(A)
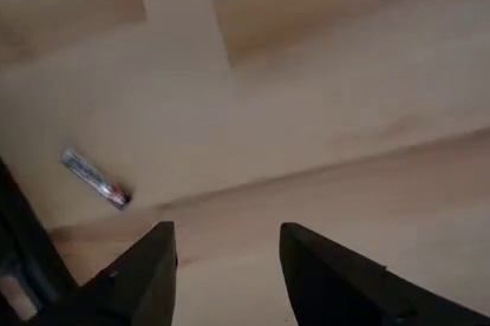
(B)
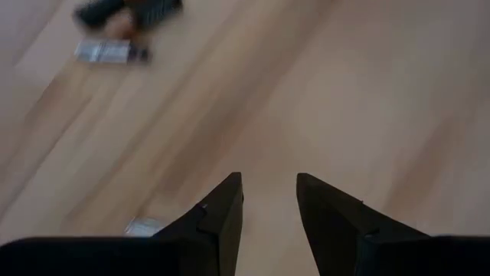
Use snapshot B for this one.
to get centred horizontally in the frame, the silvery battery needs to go right.
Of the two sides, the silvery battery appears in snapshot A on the left.
